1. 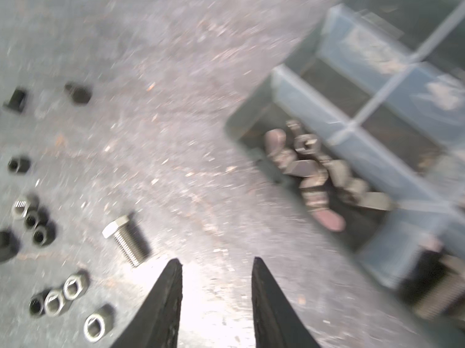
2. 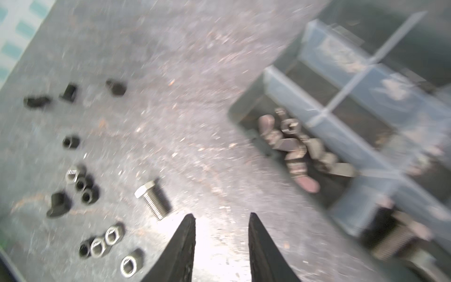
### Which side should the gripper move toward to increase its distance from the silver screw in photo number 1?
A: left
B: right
B

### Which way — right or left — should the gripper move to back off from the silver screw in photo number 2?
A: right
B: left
A

